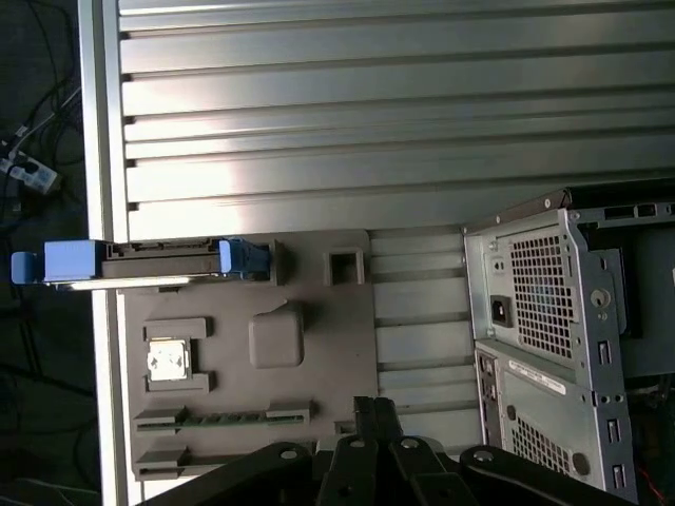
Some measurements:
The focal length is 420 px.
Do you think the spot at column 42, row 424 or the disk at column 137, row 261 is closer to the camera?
The disk at column 137, row 261 sits closer.

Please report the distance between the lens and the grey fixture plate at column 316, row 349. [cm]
It's roughly 36.7 centimeters from the lens.

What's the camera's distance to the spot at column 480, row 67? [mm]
Its depth is about 384 millimeters.

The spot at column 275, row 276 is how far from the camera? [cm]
That's 33.1 centimeters.

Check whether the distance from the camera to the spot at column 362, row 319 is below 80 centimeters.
yes

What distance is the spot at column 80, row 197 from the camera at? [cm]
119.8 centimeters, roughly.

